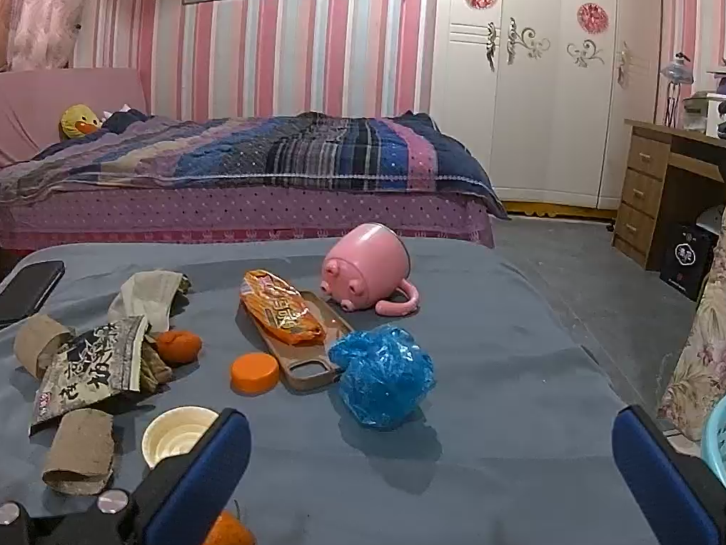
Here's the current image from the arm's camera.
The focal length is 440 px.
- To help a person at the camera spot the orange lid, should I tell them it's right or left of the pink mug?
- Left.
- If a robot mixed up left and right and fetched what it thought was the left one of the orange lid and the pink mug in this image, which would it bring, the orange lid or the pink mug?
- The pink mug.
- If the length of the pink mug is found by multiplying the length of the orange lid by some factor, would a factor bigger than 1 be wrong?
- No.
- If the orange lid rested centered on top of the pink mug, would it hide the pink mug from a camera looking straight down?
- No.
